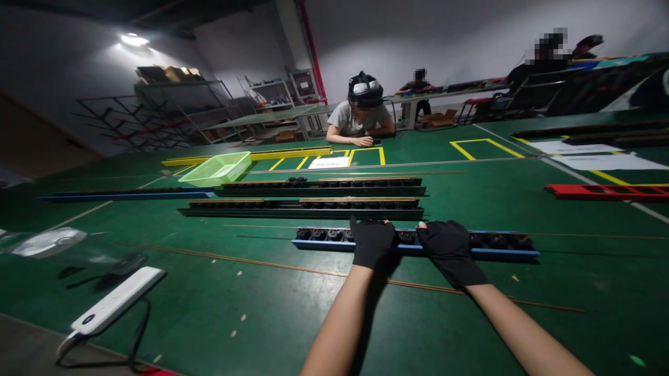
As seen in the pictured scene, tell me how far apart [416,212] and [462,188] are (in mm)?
261

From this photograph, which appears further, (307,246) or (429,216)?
(429,216)

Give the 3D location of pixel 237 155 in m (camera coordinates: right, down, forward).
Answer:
(-0.716, -0.298, 1.162)

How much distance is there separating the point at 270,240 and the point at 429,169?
69.0 centimetres

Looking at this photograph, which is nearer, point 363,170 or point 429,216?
point 429,216

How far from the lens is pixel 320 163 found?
0.92 metres

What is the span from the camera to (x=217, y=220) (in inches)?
24.26

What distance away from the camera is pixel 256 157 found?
109.2 cm

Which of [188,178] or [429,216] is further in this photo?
[188,178]

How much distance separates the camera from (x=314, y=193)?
62.1 cm

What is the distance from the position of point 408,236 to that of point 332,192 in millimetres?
329

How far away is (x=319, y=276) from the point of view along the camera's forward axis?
14.70 inches

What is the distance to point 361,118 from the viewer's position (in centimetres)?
112.8

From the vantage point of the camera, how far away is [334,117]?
3.533ft

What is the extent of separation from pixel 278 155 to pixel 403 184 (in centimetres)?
84.6

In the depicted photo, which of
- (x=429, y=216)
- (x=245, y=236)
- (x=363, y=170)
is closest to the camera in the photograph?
(x=429, y=216)

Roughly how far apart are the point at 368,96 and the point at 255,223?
0.99 m

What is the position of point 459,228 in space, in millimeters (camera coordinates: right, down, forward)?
(252, 116, 339)

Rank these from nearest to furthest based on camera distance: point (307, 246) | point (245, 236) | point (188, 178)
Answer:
point (307, 246) < point (245, 236) < point (188, 178)

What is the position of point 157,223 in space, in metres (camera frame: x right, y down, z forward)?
(-0.739, 0.197, 0.667)

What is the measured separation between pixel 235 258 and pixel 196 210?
0.35m

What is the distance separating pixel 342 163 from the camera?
2.844 ft

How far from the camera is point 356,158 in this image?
90.6 centimetres
